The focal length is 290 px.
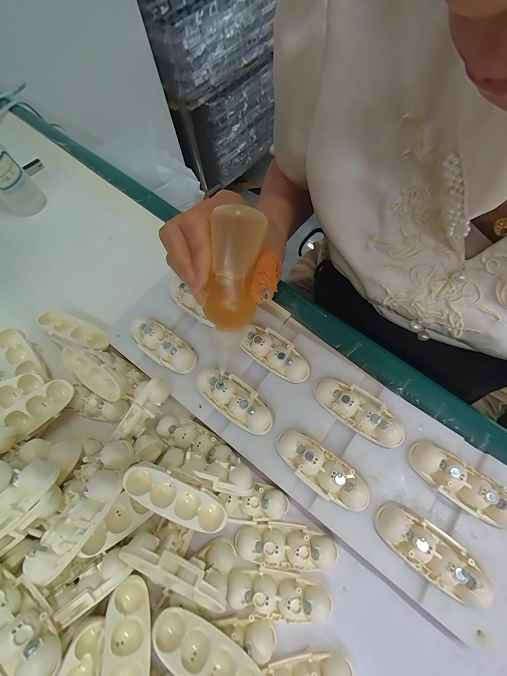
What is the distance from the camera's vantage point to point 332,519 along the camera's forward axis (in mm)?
181

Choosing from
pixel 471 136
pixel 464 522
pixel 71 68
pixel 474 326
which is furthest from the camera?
pixel 71 68

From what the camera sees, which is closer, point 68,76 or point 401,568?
point 401,568

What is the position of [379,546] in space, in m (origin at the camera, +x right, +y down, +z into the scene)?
(0.075, 0.125, 0.175)

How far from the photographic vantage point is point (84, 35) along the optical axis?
24.21 inches

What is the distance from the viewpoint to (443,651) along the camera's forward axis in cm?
16.9

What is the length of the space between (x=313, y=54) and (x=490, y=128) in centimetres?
12.9

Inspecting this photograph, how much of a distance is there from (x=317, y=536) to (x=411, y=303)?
186 mm

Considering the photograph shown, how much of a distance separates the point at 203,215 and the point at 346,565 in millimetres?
240

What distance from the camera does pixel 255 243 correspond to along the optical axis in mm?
178

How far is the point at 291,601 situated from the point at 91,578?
116 mm

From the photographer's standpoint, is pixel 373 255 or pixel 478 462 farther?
pixel 373 255

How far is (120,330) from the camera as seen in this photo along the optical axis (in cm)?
24.5

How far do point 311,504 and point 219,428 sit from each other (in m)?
0.077

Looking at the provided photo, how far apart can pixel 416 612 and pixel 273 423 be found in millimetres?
138

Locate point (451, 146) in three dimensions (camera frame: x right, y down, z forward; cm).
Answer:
(11.5, -11.1, 16.9)

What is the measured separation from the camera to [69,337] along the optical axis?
243mm

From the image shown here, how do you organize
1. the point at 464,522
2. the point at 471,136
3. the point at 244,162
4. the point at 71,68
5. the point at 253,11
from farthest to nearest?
the point at 244,162, the point at 253,11, the point at 71,68, the point at 464,522, the point at 471,136

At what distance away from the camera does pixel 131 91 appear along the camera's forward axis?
859mm

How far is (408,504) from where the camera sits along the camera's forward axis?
7.18 inches

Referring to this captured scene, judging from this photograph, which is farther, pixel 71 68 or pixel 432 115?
pixel 71 68

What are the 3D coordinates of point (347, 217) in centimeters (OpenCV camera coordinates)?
(7.9, -10.2, 24.6)

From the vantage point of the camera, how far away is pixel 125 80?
2.696 feet
